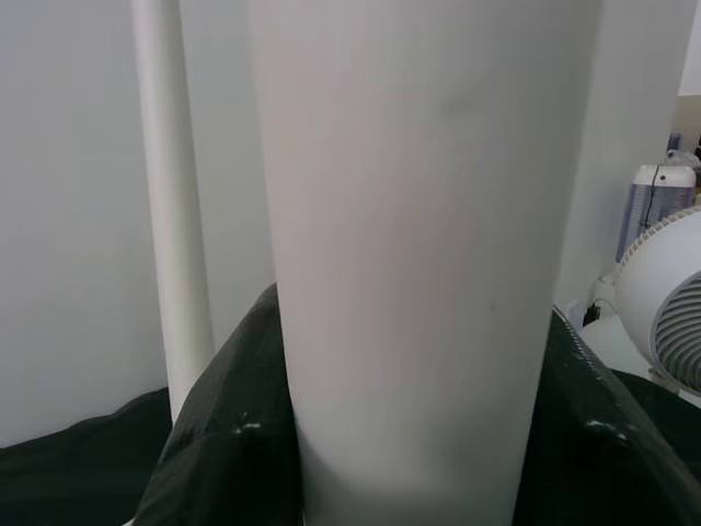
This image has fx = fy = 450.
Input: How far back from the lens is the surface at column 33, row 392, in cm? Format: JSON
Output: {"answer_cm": 43.1}
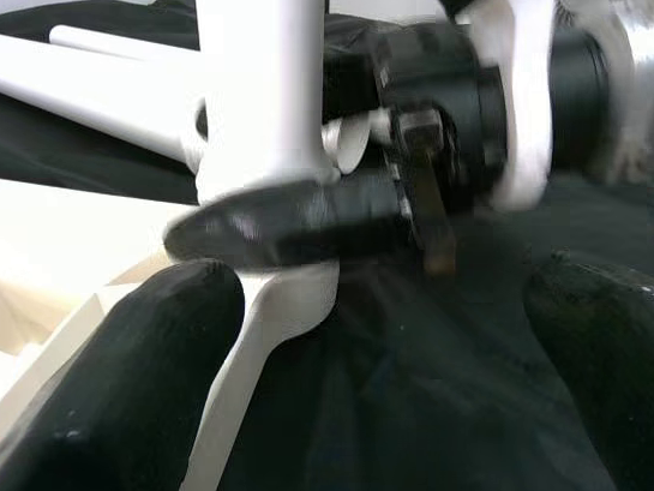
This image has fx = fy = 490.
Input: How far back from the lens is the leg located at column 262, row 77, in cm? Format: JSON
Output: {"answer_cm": 15.4}
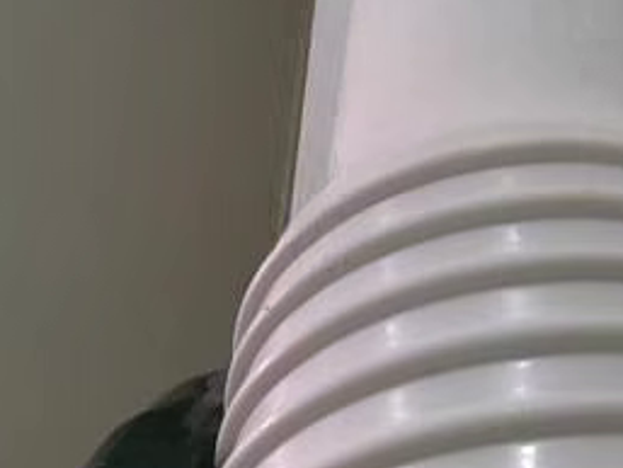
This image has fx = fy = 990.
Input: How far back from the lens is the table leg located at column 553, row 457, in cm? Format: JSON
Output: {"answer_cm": 5.3}
